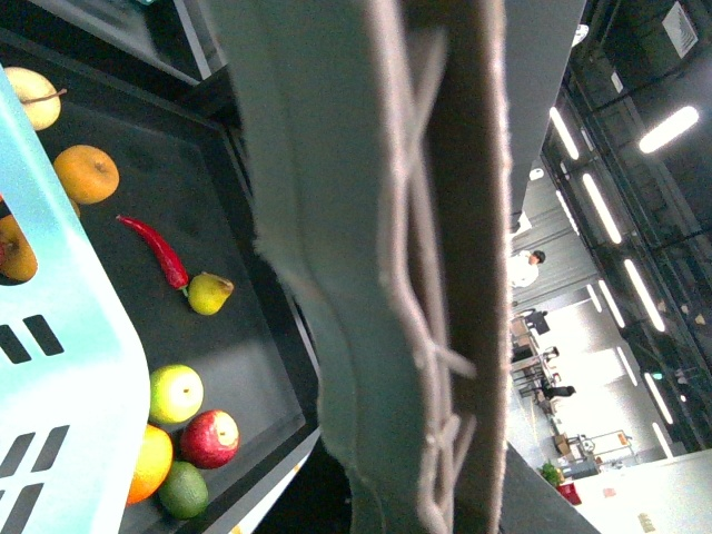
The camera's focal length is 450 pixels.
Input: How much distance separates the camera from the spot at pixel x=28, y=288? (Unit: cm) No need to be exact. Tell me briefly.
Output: Estimated at 21 centimeters.
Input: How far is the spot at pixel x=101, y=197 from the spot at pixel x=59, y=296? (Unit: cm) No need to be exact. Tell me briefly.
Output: Roughly 45 centimeters in a straight line.
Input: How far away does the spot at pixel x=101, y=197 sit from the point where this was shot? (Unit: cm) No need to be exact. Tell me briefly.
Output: It's roughly 59 centimeters from the lens.
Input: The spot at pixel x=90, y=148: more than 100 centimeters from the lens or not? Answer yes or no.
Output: no
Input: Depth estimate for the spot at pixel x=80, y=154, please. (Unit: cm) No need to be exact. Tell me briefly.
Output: Approximately 57 centimeters.
